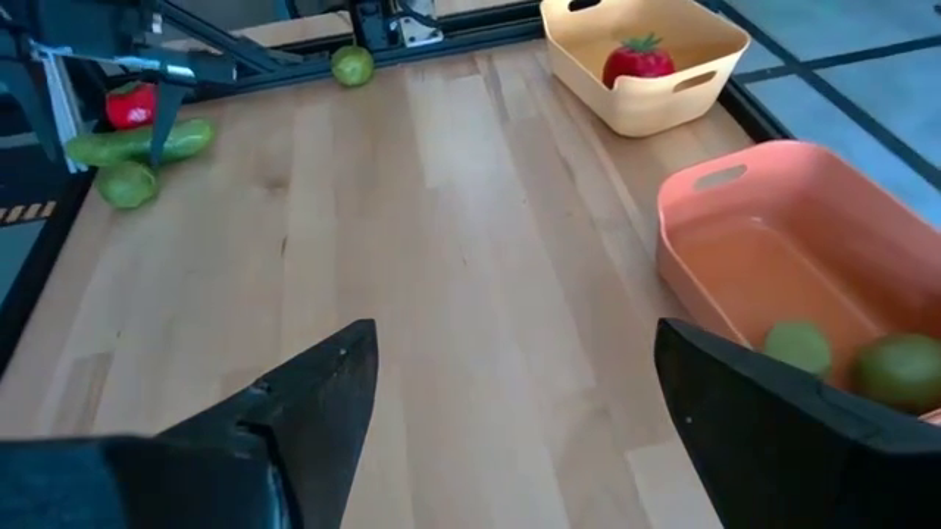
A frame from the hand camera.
[request] If x increases rightward in the image, is the image x of the red tomato located at (638, 59) minus the image x of the lime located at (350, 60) positive or negative?
[reply] Positive
[request] Which side of the red tomato located at (638, 59) is the inner side, facing the lime, in the image, right or left?
[reply] Left
